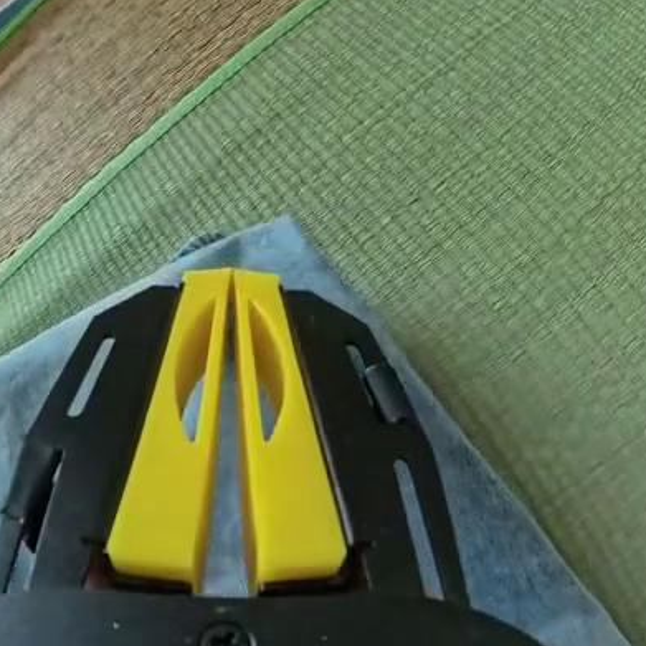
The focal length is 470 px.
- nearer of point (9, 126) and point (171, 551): Point (171, 551)
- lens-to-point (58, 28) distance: 36.8 cm
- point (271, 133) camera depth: 28.9 cm
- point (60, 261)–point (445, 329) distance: 27.2 cm
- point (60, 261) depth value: 30.9 cm
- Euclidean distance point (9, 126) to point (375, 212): 36.9 cm
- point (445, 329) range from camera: 24.9 cm
